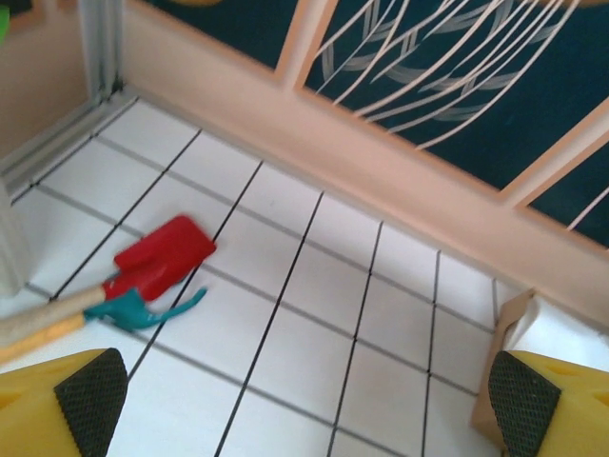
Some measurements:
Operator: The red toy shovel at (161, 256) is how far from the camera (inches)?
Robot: Approximately 15.2 in.
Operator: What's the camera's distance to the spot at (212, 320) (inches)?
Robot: Approximately 15.5 in.
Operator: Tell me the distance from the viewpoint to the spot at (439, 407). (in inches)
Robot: Approximately 16.7 in.
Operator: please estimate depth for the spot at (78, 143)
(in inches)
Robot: Approximately 18.2 in.
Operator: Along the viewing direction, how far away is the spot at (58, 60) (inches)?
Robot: Approximately 18.7 in.
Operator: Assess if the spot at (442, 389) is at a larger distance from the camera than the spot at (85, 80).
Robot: No.
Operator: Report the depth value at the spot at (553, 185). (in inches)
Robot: Approximately 19.3 in.
